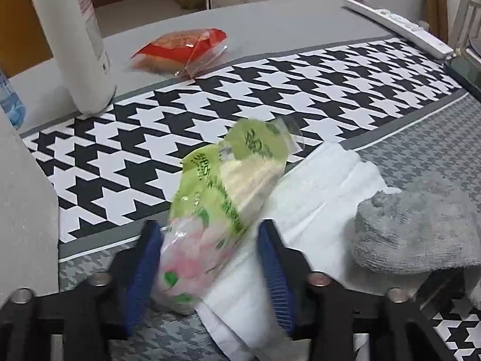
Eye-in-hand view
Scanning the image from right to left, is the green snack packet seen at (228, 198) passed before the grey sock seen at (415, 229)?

no

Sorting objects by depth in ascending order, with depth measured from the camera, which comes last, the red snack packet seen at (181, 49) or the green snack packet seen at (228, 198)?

the red snack packet

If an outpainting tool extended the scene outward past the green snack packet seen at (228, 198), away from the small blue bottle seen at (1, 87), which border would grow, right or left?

right

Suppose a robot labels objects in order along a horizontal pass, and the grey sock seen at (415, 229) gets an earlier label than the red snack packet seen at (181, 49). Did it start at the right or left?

right

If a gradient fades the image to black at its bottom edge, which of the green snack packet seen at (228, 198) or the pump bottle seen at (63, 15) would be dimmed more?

the green snack packet

